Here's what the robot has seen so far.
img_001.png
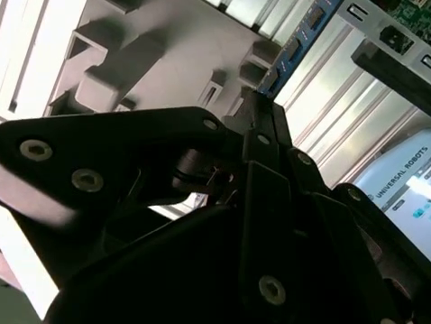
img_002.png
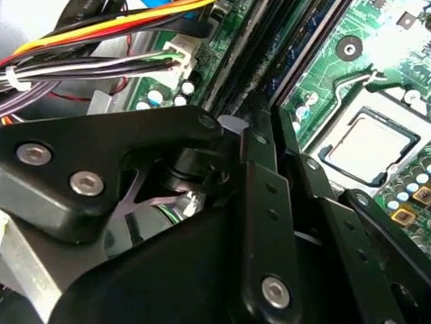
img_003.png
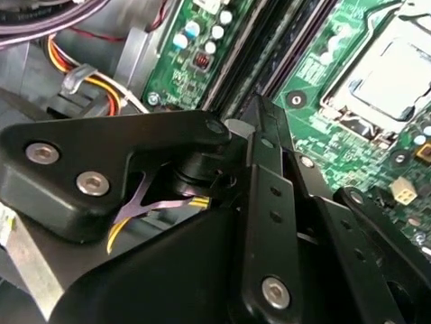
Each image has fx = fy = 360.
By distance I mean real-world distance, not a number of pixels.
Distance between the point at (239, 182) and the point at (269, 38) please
approx. 10.4cm

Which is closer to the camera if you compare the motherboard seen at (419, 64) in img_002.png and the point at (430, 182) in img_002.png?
the motherboard seen at (419, 64) in img_002.png

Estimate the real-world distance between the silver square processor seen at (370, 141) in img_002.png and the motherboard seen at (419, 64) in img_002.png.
approx. 4.3cm

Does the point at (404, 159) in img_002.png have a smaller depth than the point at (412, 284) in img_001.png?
nope

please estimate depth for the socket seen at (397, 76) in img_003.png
approx. 17.9cm

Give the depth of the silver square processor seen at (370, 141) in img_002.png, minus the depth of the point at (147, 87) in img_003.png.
-3.8cm

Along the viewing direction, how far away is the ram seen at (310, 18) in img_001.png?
approx. 15.5cm

